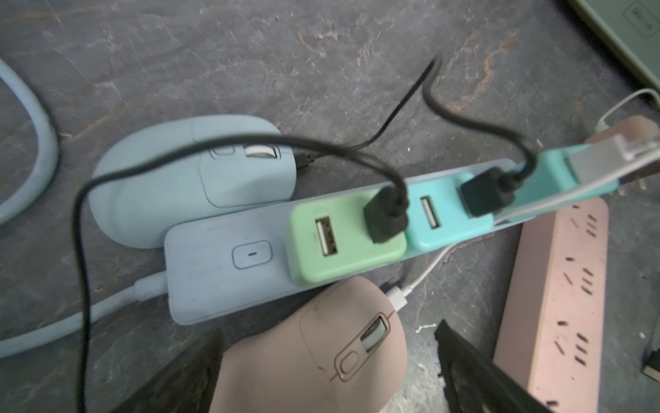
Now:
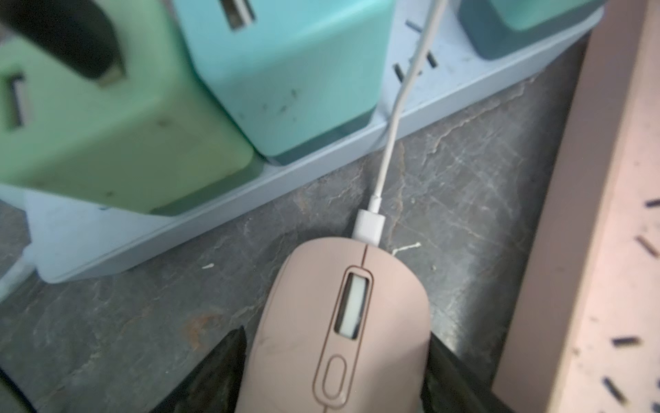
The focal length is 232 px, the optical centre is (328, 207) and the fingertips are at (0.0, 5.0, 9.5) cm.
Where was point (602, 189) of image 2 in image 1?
[538, 309]
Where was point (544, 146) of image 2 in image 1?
[504, 271]
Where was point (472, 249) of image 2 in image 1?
[465, 333]
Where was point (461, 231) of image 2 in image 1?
[460, 319]
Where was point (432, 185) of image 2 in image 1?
[444, 284]
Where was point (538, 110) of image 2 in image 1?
[501, 248]
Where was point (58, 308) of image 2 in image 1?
[128, 344]
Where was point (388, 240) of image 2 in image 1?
[416, 319]
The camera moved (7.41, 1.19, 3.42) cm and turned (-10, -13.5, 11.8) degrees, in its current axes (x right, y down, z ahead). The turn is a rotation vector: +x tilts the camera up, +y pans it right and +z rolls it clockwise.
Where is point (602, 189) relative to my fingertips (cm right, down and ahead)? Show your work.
Match in image 1: (538, 309)
Lens distortion: small
Corrected for the turn = (538, 309) rotated by (10, 13.5, -11.8) degrees = (669, 226)
Parallax in x = 669 - 602 = 67 px
Pixels from centre = 669 - 328 = 341 px
Depth = (focal length × move right - pixels from centre × move ahead) / parallax = (232 × 7.41 - 341 × 3.42) / 67 = (1719.12 - 1166.22) / 67 = 552.9 / 67 = 8.3 cm
Right of the camera = (x - centre x) × depth / focal length = (602 - 328) × 8.3 / 232 = 9.8 cm
Down from the camera = (y - centre y) × depth / focal length = (189 - 207) × 8.3 / 232 = -0.6 cm
Offset = (right, down, depth) - fingertips = (9.8, -0.6, 8.3) - (0.0, 5.0, 9.5) = (9.8, -5.6, -1.2) cm
Between the fingers? no
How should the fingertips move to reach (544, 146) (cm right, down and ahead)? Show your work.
Match in image 1: (504, 271)
Lens distortion: small
Corrected for the turn = (504, 271) rotated by (10, 13.5, -11.8) degrees = (613, 188)
Parallax in x = 613 - 544 = 69 px
Pixels from centre = 613 - 328 = 285 px
Depth = (focal length × move right - pixels from centre × move ahead) / parallax = (232 × 7.41 - 285 × 3.42) / 69 = (1719.12 - 974.7) / 69 = 744.42 / 69 = 10.8 cm
Right of the camera = (x - centre x) × depth / focal length = (544 - 328) × 10.8 / 232 = 10.1 cm
Down from the camera = (y - centre y) × depth / focal length = (146 - 207) × 10.8 / 232 = -2.8 cm
Offset = (right, down, depth) - fingertips = (10.1, -2.8, 10.8) - (0.0, 5.0, 9.5) = (10.1, -7.8, 1.3) cm
Between the fingers? no
